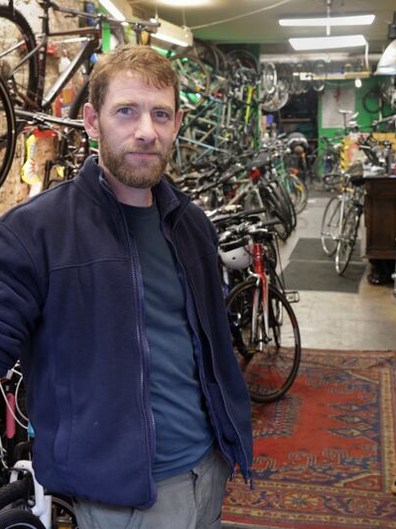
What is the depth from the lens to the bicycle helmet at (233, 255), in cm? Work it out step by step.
Opposite edges: (219, 255), (251, 255)
Actual size across the line of sight ≈ 18.0 cm
Size in pixels = 251 − 219 = 32 px
Focal length ≈ 720 px
Depth = focal length × actual size / size in pixels = 720 × 18.0 / 32 = 405.0 cm
